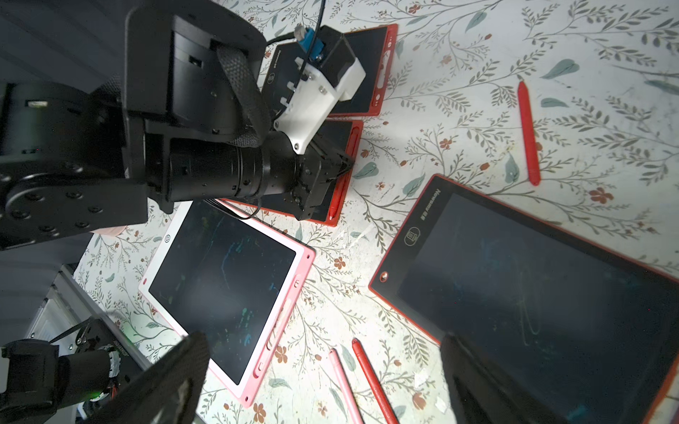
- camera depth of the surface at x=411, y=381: 9.3 in
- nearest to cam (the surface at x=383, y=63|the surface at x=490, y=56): The surface at x=490, y=56
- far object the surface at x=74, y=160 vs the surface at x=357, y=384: The surface at x=357, y=384
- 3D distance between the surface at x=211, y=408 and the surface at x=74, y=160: 12.4 in
